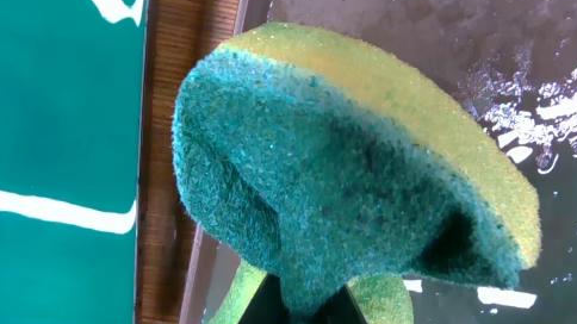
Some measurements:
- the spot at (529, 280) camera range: 9 in
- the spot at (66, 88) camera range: 7 in
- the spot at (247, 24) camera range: 7 in
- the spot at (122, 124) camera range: 7 in
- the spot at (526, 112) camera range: 8 in
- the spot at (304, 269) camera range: 3 in
